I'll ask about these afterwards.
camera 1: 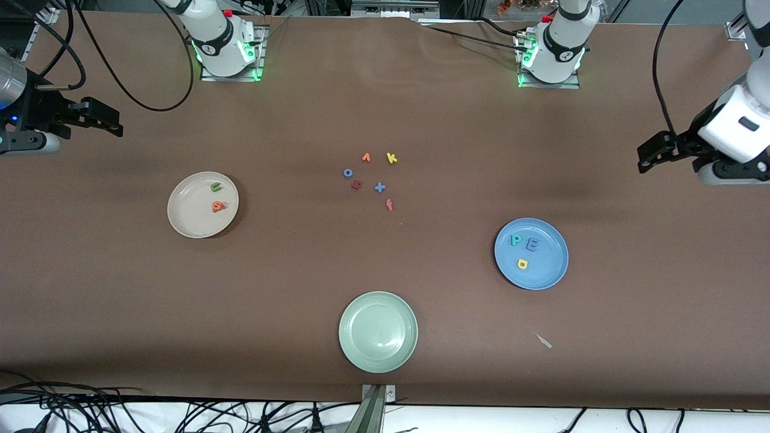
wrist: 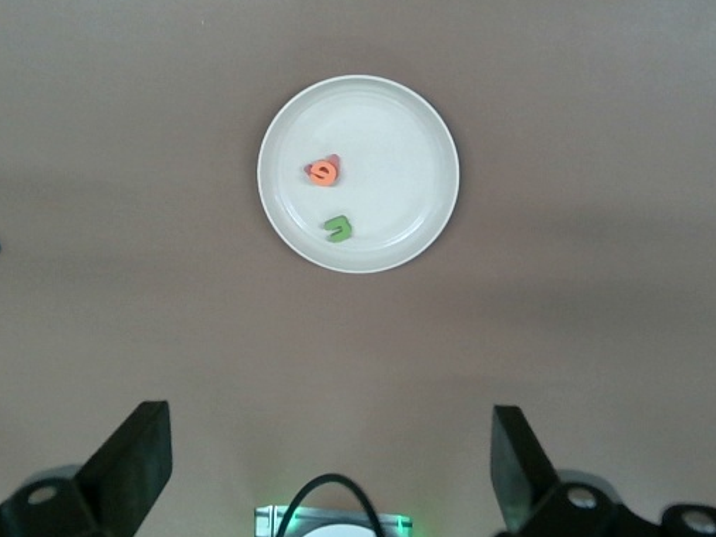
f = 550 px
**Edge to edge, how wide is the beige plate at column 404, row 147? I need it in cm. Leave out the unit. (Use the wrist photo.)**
19.9

